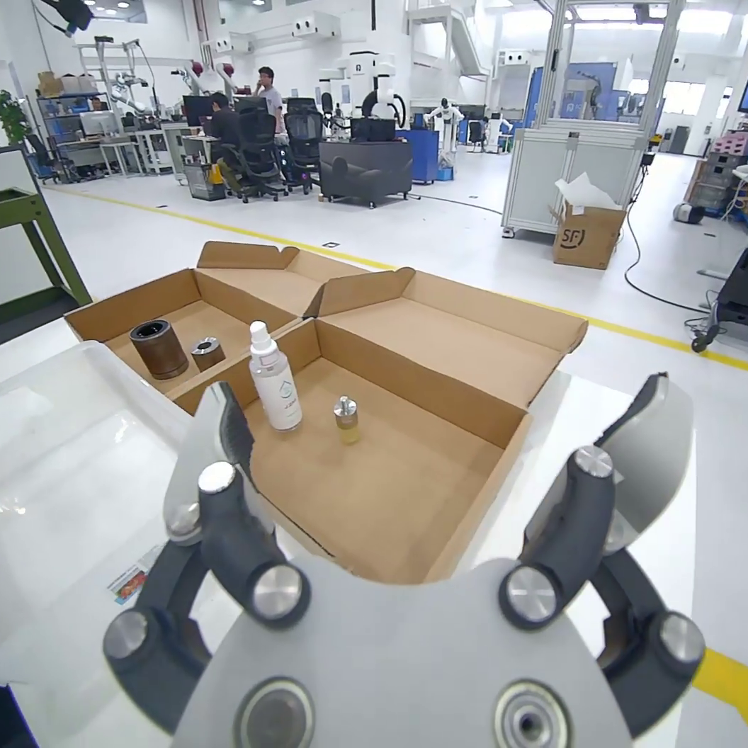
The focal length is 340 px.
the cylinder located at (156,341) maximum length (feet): 0.3
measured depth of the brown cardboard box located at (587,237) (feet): 7.4
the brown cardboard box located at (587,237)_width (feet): 1.3
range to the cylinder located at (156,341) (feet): 1.4
